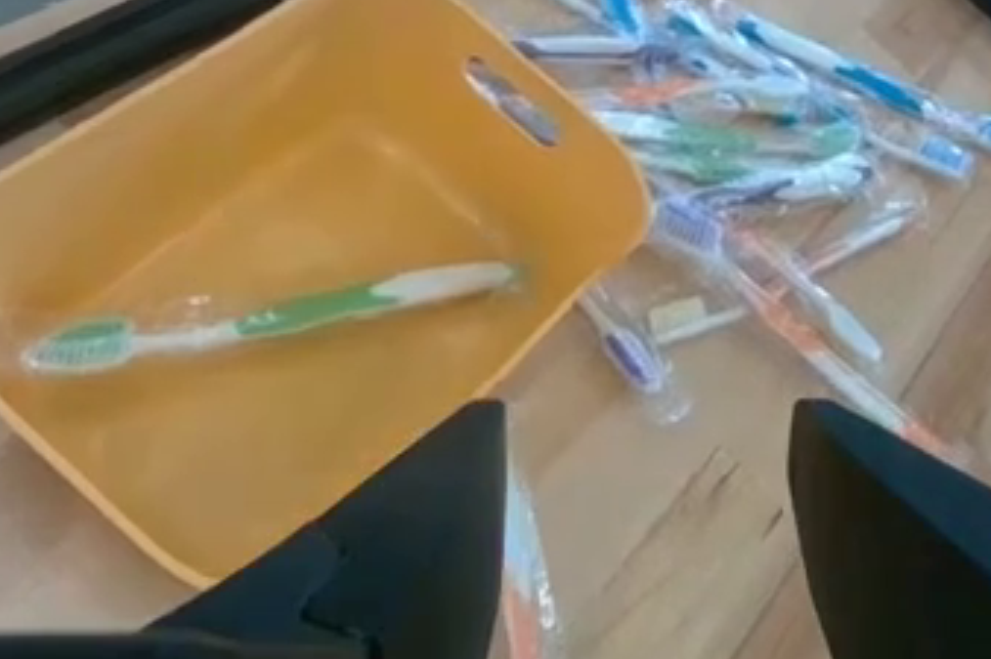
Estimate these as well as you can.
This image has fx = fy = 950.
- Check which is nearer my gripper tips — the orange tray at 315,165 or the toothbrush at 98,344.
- The toothbrush
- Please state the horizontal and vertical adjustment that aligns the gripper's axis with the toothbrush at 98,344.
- 16.2 cm left; 7.1 cm down
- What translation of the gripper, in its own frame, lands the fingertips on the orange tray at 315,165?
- 11.8 cm left; 4.0 cm down; 28.0 cm forward
